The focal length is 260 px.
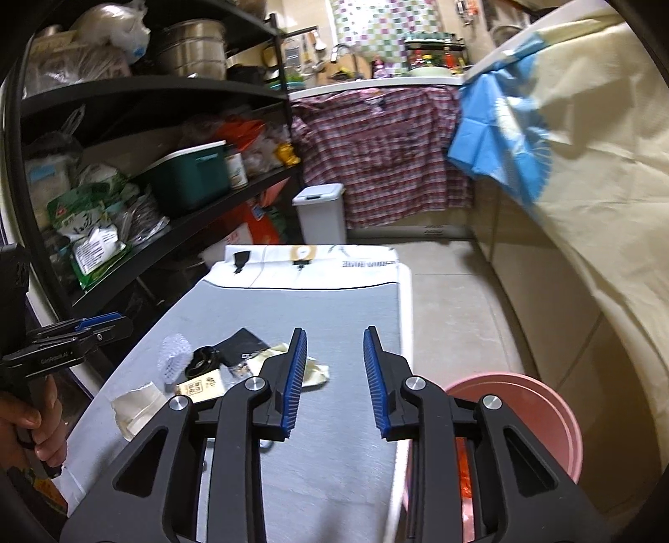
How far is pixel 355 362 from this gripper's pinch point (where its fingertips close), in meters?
0.198

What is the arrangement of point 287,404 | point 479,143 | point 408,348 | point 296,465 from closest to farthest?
point 287,404 < point 296,465 < point 408,348 < point 479,143

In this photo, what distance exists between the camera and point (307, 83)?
138.7 centimetres

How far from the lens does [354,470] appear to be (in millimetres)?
187

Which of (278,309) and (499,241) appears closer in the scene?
(278,309)

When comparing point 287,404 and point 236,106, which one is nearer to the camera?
point 287,404

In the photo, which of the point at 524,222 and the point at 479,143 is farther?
the point at 479,143

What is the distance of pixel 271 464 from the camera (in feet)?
0.671

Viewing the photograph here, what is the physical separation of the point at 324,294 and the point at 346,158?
34.17 inches

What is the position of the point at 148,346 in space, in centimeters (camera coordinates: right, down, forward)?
(-33.2, 12.9, 35.8)

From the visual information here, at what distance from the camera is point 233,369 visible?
322 mm

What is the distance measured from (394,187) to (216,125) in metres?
0.811

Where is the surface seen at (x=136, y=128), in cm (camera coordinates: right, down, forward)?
(-68.7, -50.7, 58.3)

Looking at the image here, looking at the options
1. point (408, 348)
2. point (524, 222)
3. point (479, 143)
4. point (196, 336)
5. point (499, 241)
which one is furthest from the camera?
point (499, 241)

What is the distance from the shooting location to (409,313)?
0.383m

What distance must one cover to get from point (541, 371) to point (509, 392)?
0.854ft

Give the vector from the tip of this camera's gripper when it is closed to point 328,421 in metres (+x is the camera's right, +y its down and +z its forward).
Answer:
(-0.007, 0.122, 0.115)

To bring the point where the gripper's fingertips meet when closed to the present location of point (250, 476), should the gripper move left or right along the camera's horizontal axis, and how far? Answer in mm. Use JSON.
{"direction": "left", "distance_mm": 20}

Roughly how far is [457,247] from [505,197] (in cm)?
53.7

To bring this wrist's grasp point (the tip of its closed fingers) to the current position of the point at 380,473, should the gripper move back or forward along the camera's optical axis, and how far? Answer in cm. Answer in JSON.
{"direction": "forward", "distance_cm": 4.8}

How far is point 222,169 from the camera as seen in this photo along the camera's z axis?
2.229 feet

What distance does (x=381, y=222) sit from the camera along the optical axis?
3.997ft

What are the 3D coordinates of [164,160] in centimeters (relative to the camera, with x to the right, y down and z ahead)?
(-41.9, -28.2, 48.8)

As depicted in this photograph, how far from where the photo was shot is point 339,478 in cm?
18.2

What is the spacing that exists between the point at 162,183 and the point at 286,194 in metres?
0.730

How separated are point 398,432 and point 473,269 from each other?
110.0 cm

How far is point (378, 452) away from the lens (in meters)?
0.199
